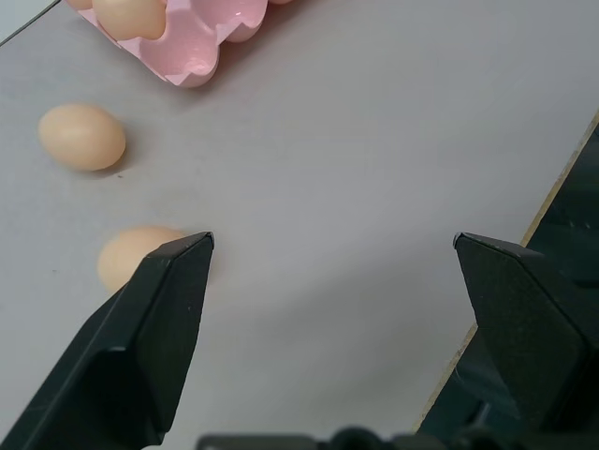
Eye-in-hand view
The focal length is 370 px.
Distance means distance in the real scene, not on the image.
point (97, 195)–point (6, 335) distance: 0.088 m.
point (133, 345) vs point (28, 210) farther: Point (28, 210).
d(point (28, 210), point (169, 301)): 0.206 m.
closest between point (97, 195) and point (169, 301): Point (169, 301).
measured depth of point (237, 130): 0.226 m.
point (356, 204) observed depth: 0.199 m.
spatial distance point (133, 345) to point (237, 130): 0.185 m.
point (6, 335) distance from viewpoint: 0.194 m.
